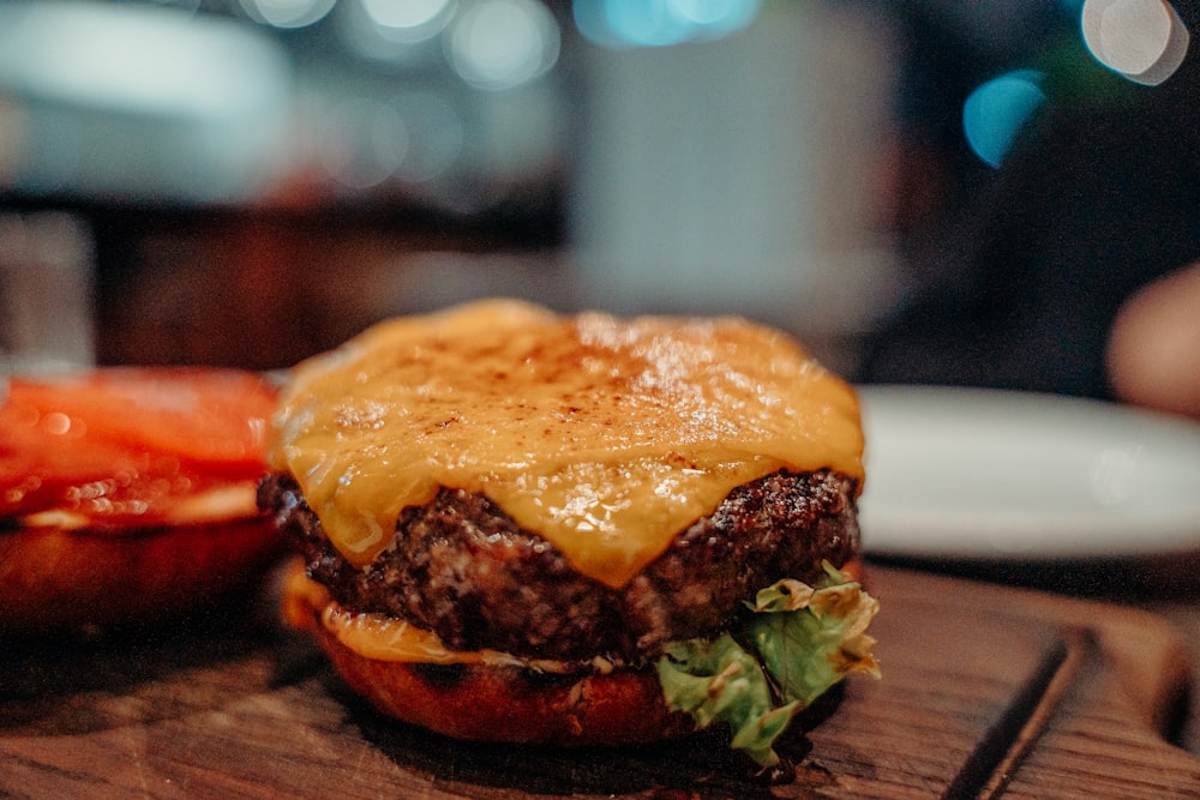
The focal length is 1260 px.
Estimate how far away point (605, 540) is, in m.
0.21
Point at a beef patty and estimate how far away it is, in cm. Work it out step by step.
Location: (567, 605)
Endpoints: (317, 581), (855, 552)
Span in pixels = √((855 - 317)² + (581 - 552)²) = 539 px
Physical span ≈ 9.3 cm
Distance from the camera = focal length · physical span / span in pixels = 1260 · 9.3 / 539 = 21.7 cm
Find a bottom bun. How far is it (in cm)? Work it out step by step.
Location: (497, 693)
Endpoints: (288, 618), (691, 729)
Span in pixels = √((691 - 288)² + (729 - 618)²) = 418 px
Physical span ≈ 7.4 cm
Distance from the camera = focal length · physical span / span in pixels = 1260 · 7.4 / 418 = 22.3 cm
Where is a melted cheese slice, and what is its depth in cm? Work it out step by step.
Location: (556, 425)
Endpoints: (277, 429), (858, 415)
Span in pixels = √((858 - 277)² + (429 - 415)²) = 581 px
Physical span ≈ 10.9 cm
Distance from the camera = focal length · physical span / span in pixels = 1260 · 10.9 / 581 = 23.6 cm
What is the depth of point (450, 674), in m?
0.22
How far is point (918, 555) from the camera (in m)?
0.33
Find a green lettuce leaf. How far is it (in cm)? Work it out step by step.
Location: (773, 661)
Endpoints: (675, 709), (876, 601)
Span in pixels = √((876 - 675)² + (709 - 601)²) = 228 px
Physical span ≈ 4.0 cm
Distance from the camera = focal length · physical span / span in pixels = 1260 · 4.0 / 228 = 22.1 cm
